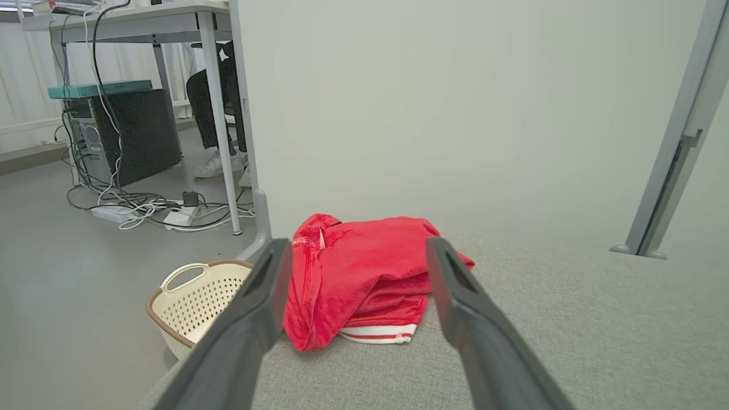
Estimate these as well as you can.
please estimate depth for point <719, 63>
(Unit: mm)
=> 579
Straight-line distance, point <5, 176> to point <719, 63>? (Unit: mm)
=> 3354
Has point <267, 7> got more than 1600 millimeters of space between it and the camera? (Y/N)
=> N
